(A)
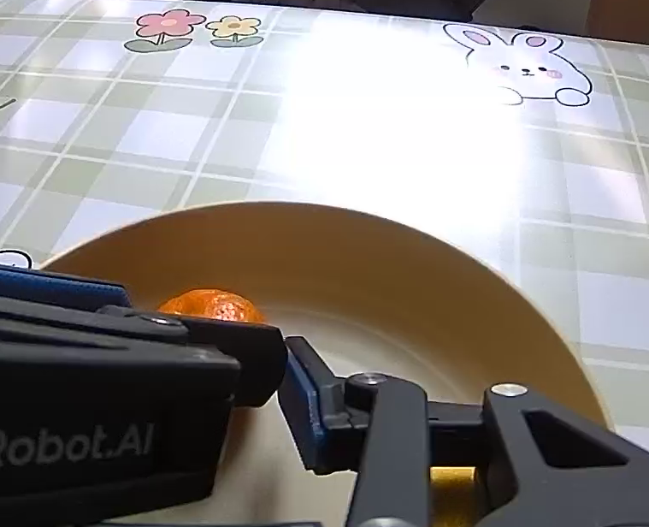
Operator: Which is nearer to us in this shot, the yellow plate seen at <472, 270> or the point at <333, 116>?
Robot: the yellow plate seen at <472, 270>
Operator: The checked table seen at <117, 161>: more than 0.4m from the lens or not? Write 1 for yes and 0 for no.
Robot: 0
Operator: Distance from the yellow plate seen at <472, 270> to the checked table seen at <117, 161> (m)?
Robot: 0.157m
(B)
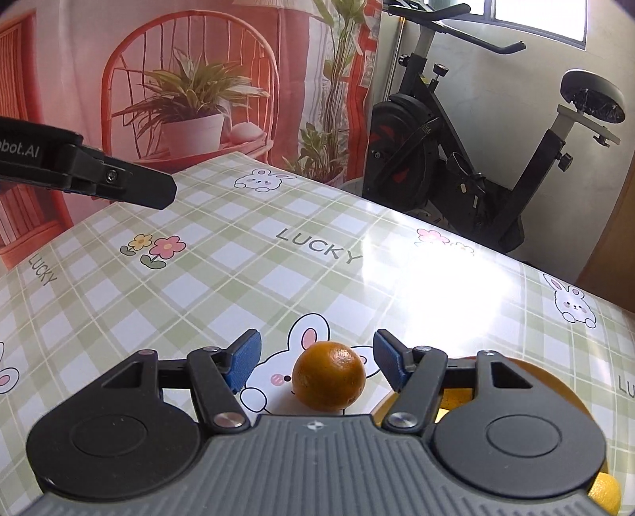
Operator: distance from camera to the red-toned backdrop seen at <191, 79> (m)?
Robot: 0.485m
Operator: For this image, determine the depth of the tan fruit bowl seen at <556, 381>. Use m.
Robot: 0.145m
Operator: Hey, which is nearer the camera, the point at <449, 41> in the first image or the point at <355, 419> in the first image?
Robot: the point at <355, 419> in the first image
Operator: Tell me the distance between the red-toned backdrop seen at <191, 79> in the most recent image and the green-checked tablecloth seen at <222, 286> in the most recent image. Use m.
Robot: 0.491m
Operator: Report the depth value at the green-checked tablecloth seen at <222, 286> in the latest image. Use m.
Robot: 0.249m
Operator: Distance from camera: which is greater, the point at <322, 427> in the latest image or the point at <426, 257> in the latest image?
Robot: the point at <426, 257> in the latest image
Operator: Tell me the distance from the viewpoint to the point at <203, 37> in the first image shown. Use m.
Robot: 0.329m
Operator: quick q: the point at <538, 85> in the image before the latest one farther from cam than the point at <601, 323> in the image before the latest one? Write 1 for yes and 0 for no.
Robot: 1
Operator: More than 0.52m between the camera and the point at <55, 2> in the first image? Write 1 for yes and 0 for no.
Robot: 0
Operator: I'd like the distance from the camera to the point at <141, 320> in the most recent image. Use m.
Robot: 0.210m
